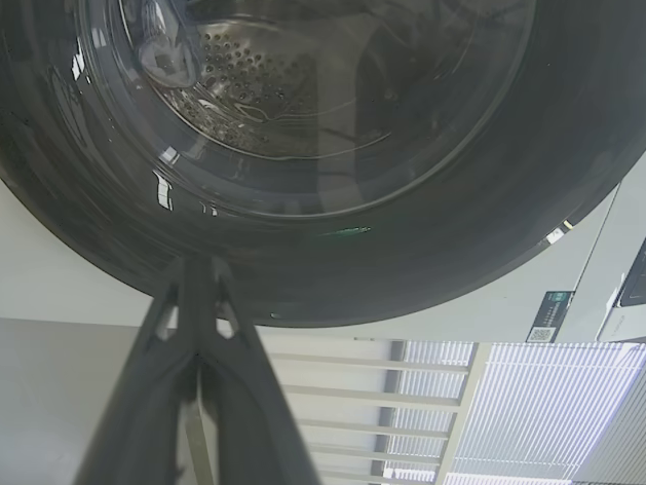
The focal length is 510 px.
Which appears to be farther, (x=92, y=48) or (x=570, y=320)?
(x=570, y=320)

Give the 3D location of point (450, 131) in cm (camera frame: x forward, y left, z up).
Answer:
(35.5, -8.5, 7.6)

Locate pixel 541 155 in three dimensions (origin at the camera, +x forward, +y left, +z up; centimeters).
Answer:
(34.1, -13.4, 5.5)

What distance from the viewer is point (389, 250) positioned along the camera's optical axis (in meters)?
0.395

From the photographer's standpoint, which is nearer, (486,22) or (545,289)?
(486,22)

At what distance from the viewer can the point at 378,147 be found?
379 mm

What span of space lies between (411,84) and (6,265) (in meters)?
0.390

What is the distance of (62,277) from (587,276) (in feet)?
1.474

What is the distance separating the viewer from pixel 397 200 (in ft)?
1.246

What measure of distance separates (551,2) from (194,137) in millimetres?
249

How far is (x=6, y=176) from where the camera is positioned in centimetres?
32.7

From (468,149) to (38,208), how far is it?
312mm

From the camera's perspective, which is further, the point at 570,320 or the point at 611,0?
the point at 570,320

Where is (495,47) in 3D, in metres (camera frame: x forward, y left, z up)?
(0.325, -0.106, 0.121)

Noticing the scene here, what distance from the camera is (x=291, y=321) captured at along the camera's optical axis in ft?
1.360

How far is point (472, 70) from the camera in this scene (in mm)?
335

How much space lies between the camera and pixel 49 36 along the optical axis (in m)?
0.283

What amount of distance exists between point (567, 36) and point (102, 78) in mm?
293

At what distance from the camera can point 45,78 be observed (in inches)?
11.47

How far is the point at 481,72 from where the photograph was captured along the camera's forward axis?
334 mm

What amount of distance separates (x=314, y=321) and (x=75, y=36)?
280mm
